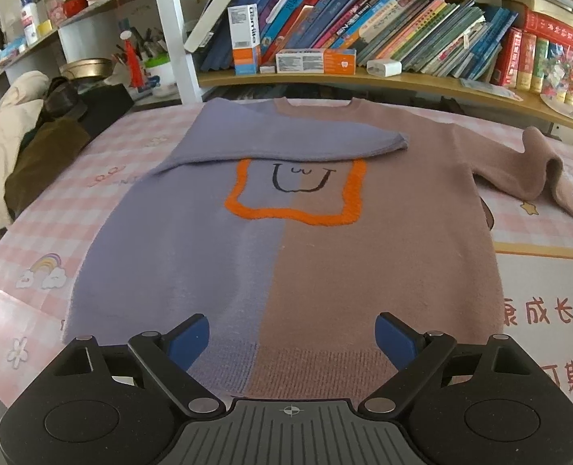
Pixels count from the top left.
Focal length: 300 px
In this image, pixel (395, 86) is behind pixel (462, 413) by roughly 414 millimeters.
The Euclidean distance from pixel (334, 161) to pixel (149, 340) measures 286 millimeters.
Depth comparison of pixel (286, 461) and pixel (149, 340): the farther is pixel (149, 340).
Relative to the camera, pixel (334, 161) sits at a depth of 329 millimeters.
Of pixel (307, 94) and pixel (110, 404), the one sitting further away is pixel (307, 94).
